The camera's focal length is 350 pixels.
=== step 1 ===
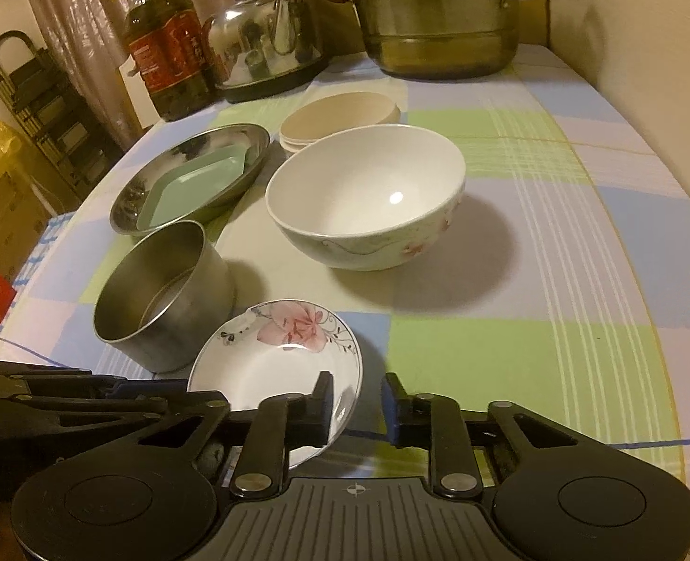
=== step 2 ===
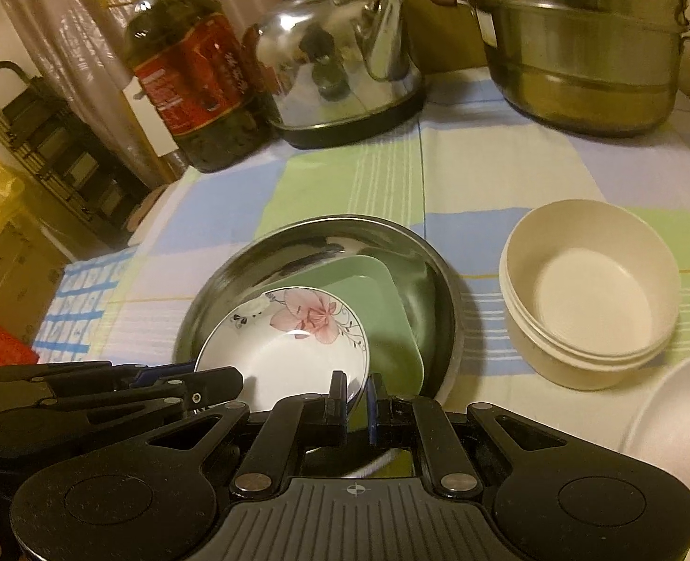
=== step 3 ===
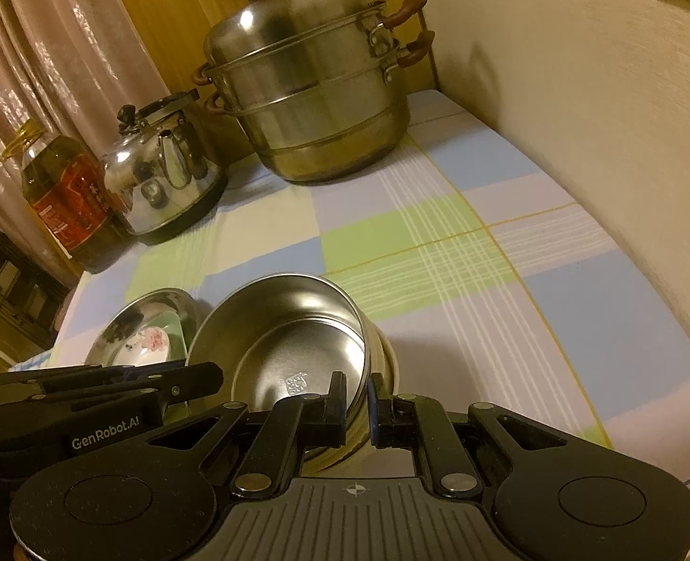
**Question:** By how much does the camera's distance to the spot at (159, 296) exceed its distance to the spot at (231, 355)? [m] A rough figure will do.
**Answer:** 0.22

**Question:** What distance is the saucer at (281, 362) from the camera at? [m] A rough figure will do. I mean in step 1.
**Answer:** 0.20

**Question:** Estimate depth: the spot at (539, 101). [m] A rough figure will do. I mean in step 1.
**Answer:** 0.36

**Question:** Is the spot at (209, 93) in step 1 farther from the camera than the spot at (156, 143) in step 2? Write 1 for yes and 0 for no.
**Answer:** 0

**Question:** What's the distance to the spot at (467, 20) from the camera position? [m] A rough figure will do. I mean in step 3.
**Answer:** 0.40

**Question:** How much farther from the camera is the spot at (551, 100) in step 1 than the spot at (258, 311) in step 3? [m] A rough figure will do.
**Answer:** 0.16

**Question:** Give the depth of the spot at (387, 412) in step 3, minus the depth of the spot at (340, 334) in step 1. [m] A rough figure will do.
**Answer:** -0.09

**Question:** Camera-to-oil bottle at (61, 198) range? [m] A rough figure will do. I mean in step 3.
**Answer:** 0.48

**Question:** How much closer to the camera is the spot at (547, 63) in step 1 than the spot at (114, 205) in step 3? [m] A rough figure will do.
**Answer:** 0.08

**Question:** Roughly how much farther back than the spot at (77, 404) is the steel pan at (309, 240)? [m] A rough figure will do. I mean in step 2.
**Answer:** 0.20

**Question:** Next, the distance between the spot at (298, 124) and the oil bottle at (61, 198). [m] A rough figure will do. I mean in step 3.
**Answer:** 0.47

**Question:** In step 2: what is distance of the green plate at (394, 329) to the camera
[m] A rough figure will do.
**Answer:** 0.24

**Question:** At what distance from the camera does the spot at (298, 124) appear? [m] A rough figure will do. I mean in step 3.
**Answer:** 0.43

